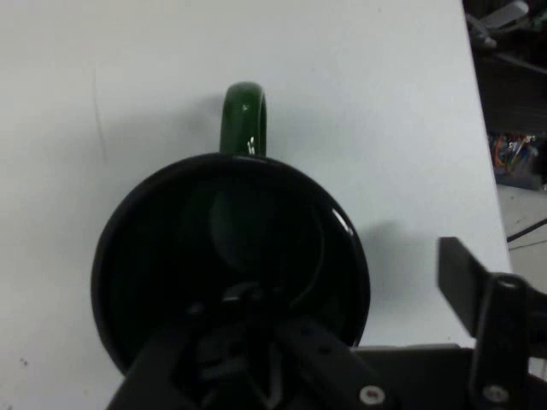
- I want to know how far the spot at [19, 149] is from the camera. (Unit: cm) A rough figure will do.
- 23cm
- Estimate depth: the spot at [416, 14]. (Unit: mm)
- 217mm
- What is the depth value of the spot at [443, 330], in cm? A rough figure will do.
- 24cm
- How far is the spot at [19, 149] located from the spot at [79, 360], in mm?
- 101mm
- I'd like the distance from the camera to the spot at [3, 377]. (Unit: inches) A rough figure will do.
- 10in
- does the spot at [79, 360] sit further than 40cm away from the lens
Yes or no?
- no
